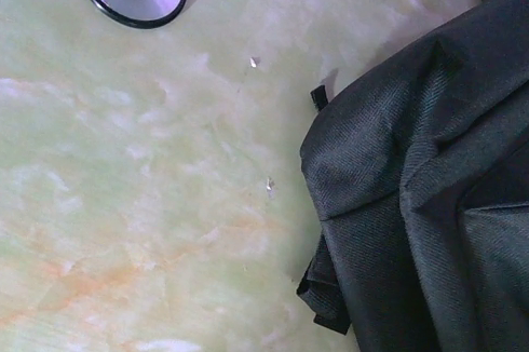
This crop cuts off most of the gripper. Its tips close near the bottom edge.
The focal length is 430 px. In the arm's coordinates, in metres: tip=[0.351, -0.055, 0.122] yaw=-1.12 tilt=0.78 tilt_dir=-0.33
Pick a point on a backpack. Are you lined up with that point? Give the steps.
Backpack: at (468, 170)
Spot straight below the gripper: (152, 287)
Gap right in the picture ≈ 0.113 m
Gap up in the picture ≈ 0.052 m
Picture right, in the arm's axes = (cos(yaw), sin(yaw)) = (cos(-1.12), sin(-1.12)) = (0.436, -0.900)
Picture up, in the arm's axes = (-sin(yaw), cos(yaw)) = (0.900, 0.436)
Move = gap right * picture right + gap up * picture up = 0.113 * (0.436, -0.900) + 0.052 * (0.900, 0.436) = (0.096, -0.079) m
Goal = tip + move = (0.351, -0.055) + (0.096, -0.079) = (0.447, -0.134) m
Length of the move = sqrt(0.096^2 + (-0.079)^2) = 0.124 m
Lined up (within 0.02 m)? 0.124 >= 0.02, so no
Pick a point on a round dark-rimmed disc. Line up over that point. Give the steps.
Round dark-rimmed disc: at (144, 10)
Spot straight below the gripper: (152, 287)
Gap right in the picture ≈ -0.007 m
Gap up in the picture ≈ 0.117 m
Picture right, in the arm's axes = (cos(yaw), sin(yaw)) = (cos(-1.12), sin(-1.12)) = (0.436, -0.900)
Picture up, in the arm's axes = (-sin(yaw), cos(yaw)) = (0.900, 0.436)
Move = gap right * picture right + gap up * picture up = -0.007 * (0.436, -0.900) + 0.117 * (0.900, 0.436) = (0.102, 0.057) m
Goal = tip + move = (0.351, -0.055) + (0.102, 0.057) = (0.453, 0.002) m
Length of the move = sqrt(0.102^2 + 0.057^2) = 0.117 m
Already lined up (within 0.02 m)? 0.117 >= 0.02, so no
